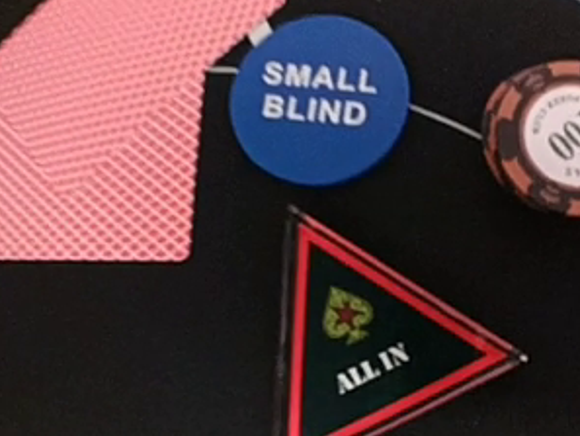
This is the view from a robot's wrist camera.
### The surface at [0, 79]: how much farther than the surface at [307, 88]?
1.1 inches.

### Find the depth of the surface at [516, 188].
6.1 inches.

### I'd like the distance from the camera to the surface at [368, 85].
7.0 inches.

